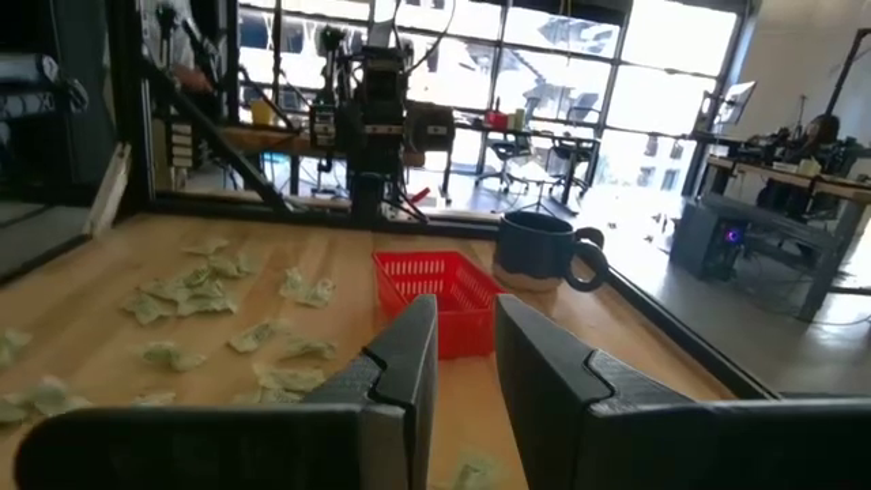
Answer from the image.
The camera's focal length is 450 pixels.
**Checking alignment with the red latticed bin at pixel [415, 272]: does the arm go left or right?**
Confirmed: left.

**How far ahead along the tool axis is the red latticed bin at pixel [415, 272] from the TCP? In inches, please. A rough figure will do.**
Close to 15 in.

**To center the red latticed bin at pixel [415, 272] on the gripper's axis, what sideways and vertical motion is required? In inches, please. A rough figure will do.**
You'd move 1 in left and 6 in down.

